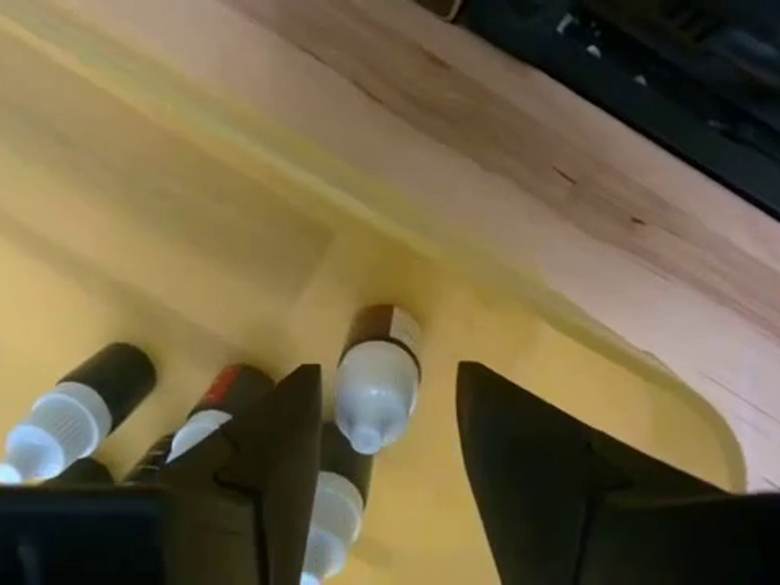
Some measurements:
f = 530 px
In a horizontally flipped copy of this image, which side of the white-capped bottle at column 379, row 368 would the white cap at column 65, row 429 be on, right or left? Right.
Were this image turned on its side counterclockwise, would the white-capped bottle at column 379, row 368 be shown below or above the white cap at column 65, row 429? Above.
